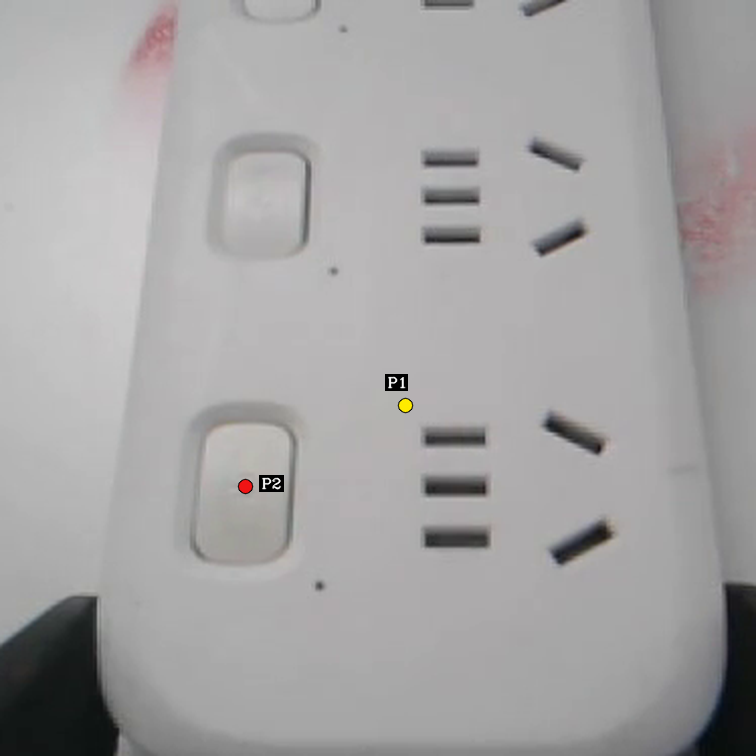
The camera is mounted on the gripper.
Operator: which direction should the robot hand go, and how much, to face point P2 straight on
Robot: 0.019 m to the left / 0.029 m up
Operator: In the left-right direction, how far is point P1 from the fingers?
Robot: 0.001 m to the left
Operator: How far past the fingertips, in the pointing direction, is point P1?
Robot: 0.005 m
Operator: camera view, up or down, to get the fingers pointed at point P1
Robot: Up
